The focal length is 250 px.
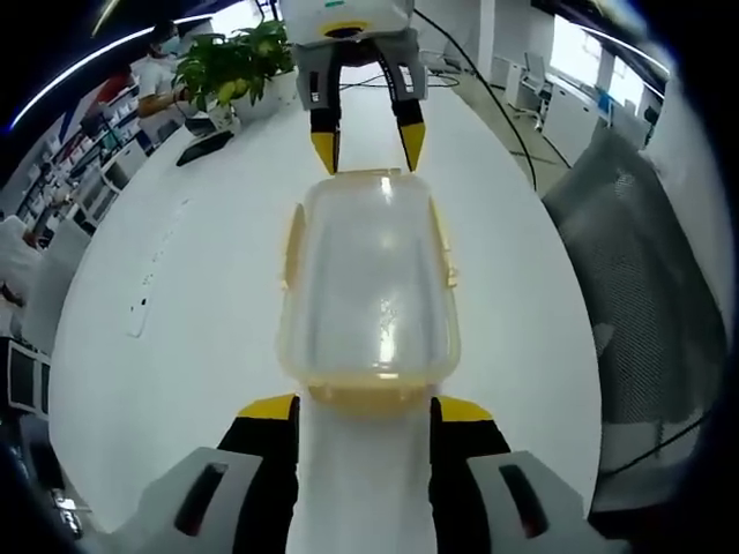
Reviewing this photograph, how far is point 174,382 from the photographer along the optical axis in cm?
19.4

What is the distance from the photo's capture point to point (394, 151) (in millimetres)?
344

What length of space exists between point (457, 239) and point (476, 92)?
4.085 m

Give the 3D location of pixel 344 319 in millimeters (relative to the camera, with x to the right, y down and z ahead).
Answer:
(-16, 26, 190)

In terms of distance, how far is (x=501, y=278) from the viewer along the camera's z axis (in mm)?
224

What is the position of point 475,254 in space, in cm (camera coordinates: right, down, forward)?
(11.6, -3.3, 24.0)

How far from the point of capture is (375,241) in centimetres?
21.3

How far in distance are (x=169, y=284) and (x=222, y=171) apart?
252mm

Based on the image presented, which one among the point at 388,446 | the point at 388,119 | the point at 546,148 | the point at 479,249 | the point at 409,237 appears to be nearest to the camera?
the point at 388,446

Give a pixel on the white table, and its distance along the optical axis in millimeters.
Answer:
(172, 289), 254 millimeters

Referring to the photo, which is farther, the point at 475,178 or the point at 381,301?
the point at 475,178

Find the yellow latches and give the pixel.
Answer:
(443, 246)

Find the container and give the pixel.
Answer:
(371, 284)

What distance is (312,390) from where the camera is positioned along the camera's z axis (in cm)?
18.7

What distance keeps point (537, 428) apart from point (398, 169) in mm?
353

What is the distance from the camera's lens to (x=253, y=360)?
0.204 m

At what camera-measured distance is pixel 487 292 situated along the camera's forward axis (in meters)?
0.218

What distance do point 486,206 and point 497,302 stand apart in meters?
0.137

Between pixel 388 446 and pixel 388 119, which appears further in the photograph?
pixel 388 119

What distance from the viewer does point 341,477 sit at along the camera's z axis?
0.151 meters
